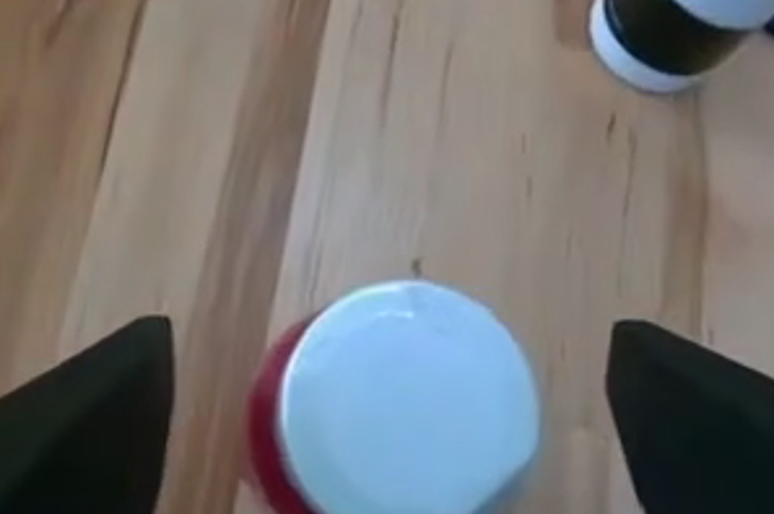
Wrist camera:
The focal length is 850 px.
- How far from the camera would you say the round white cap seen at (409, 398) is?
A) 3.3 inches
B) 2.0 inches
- A
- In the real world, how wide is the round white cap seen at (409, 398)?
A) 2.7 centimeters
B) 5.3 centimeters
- A
